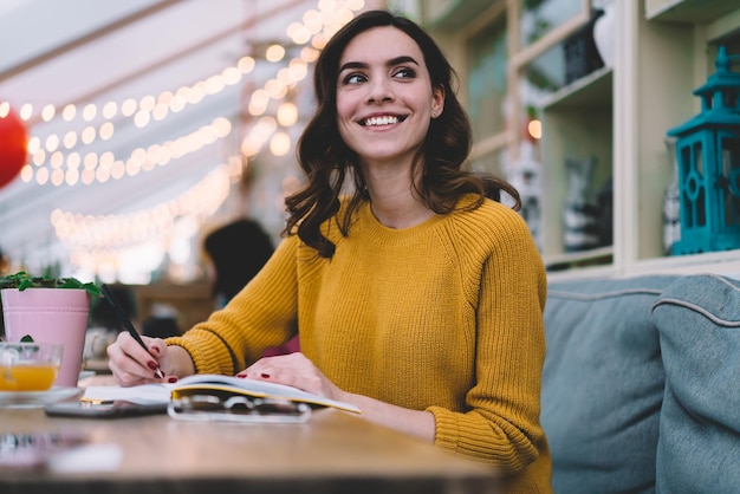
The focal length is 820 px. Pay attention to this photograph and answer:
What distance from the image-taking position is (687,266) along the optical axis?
1905mm

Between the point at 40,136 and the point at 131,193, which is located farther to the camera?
the point at 131,193

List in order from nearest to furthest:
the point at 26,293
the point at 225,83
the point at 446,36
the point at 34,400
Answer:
the point at 34,400
the point at 26,293
the point at 446,36
the point at 225,83

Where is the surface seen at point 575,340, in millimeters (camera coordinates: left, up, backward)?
(-490, -225, -1951)

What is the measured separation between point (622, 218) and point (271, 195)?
6591 mm

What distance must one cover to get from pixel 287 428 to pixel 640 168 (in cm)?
165

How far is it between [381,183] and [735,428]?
75cm

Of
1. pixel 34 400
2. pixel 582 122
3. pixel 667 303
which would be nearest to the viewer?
pixel 34 400

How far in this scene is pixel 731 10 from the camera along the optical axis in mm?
2051

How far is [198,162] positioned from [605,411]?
11837 millimetres

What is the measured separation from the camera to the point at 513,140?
3.61 metres

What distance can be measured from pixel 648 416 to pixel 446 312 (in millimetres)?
538

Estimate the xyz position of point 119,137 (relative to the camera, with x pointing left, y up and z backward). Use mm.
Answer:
(2898, 1268, -9469)

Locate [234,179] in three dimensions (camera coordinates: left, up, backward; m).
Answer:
(1.56, 0.78, -9.40)

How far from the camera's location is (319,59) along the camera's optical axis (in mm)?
1677

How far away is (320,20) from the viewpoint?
5379 millimetres

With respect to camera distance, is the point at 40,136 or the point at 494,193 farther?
the point at 40,136

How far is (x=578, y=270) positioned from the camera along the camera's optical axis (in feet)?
8.50

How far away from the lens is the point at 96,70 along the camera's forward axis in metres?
6.93

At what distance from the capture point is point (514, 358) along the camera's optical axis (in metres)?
1.28

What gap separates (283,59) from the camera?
5.47m

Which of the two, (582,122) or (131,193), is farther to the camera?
(131,193)

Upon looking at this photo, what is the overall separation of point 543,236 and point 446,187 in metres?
1.51
